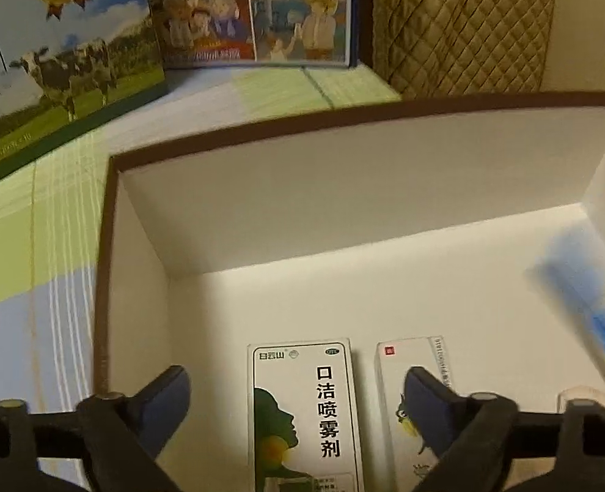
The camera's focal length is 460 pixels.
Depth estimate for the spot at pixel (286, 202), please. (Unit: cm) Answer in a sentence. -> The z-distance from the camera to the spot at pixel (286, 202) is 27.3 cm.
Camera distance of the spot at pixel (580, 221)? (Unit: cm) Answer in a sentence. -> In this image, the depth of the spot at pixel (580, 221) is roughly 33.0 cm.
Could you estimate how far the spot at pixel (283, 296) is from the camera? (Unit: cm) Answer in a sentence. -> The spot at pixel (283, 296) sits 30.1 cm from the camera.
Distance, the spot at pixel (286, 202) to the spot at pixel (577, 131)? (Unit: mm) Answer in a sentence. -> A string stretched from the spot at pixel (286, 202) to the spot at pixel (577, 131) would measure 210 mm.
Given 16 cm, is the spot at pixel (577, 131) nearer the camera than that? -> no
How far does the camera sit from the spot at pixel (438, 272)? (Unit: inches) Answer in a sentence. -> The spot at pixel (438, 272) is at a depth of 12.1 in.
